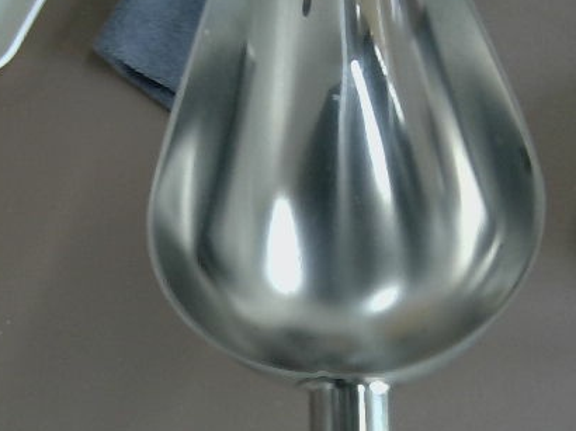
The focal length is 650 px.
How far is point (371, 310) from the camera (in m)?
0.140
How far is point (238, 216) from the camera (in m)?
0.153
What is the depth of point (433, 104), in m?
0.161
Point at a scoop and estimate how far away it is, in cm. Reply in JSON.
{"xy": [346, 208], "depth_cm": 15.0}
